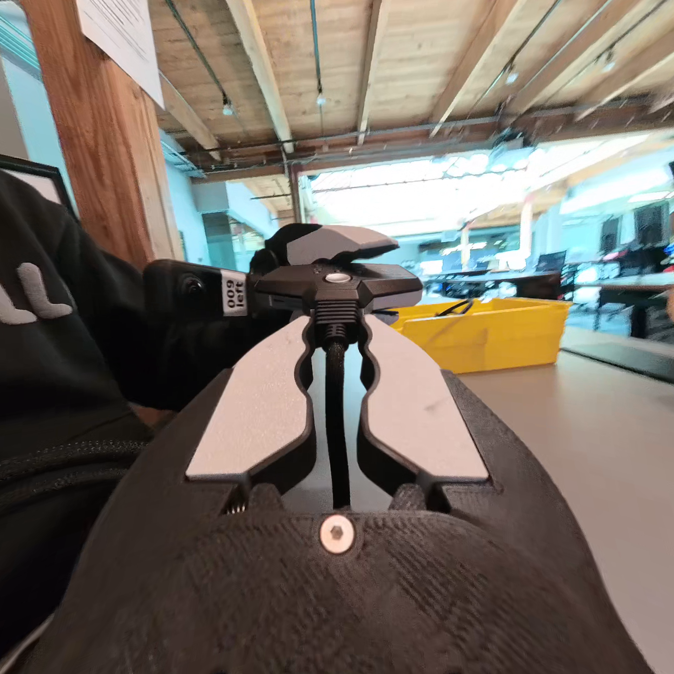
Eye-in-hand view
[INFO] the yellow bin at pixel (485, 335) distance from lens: 46 centimetres.
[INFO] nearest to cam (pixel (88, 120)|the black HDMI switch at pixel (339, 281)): The black HDMI switch at pixel (339, 281).
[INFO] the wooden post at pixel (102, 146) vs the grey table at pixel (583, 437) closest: The grey table.
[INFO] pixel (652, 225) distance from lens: 205 centimetres.
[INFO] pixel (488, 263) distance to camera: 466 centimetres.
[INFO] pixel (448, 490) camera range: 6 centimetres.
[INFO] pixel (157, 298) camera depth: 19 centimetres.
